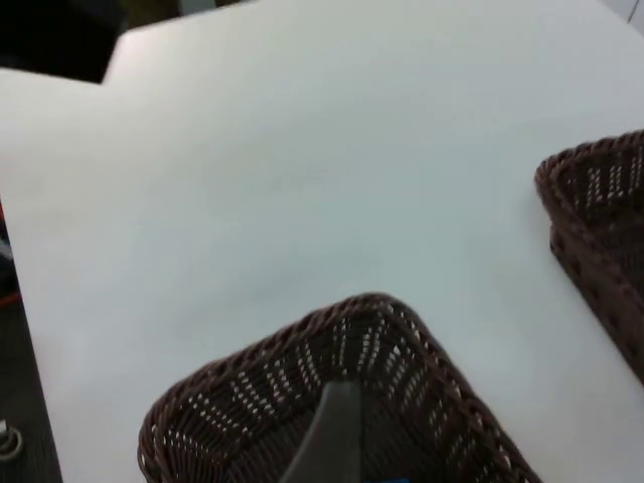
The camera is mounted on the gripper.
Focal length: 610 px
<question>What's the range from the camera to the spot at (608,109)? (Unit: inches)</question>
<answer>24.4 inches.</answer>
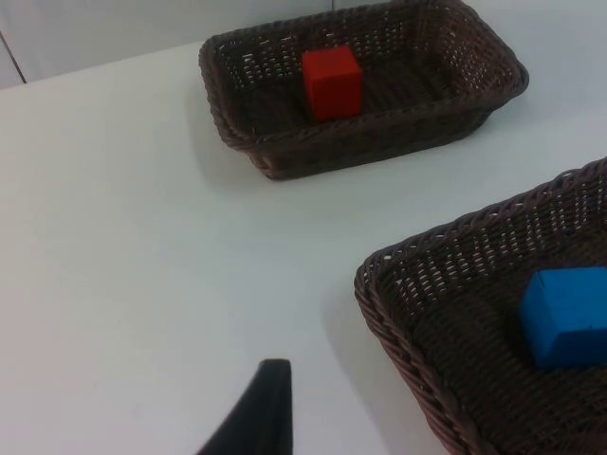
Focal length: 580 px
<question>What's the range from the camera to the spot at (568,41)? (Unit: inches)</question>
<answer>27.3 inches.</answer>
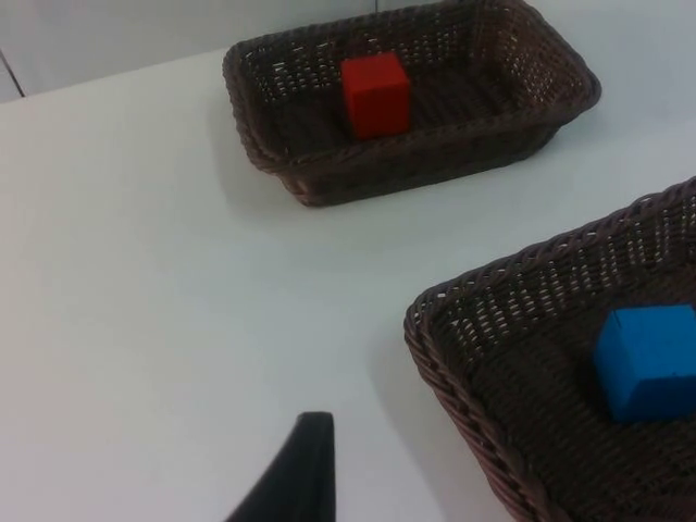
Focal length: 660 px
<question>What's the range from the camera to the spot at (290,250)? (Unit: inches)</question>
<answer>21.1 inches.</answer>
